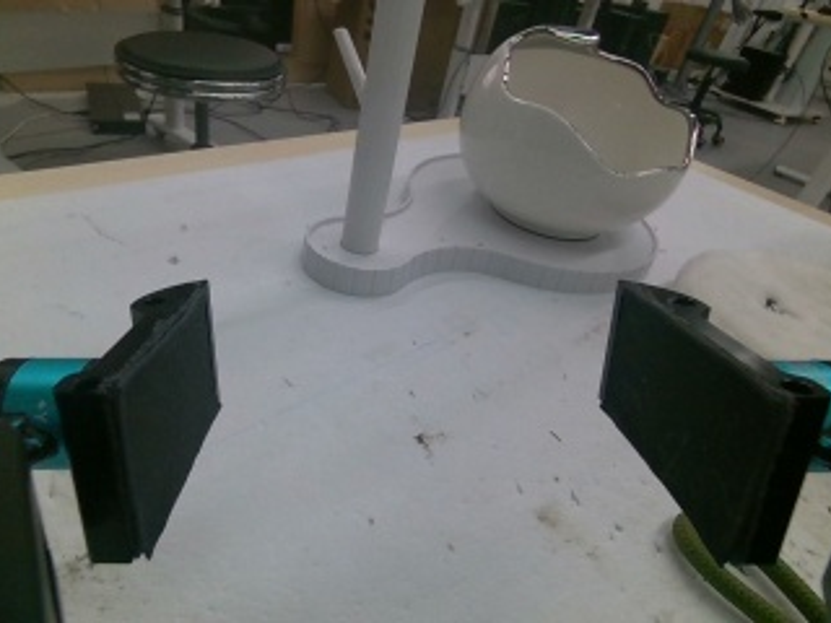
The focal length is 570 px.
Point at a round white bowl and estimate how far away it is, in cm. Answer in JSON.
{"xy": [577, 141], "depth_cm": 28.4}
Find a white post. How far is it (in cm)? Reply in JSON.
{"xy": [390, 107], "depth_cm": 25.3}
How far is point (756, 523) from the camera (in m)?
0.072
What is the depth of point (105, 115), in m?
1.946
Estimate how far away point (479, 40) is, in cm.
222.8
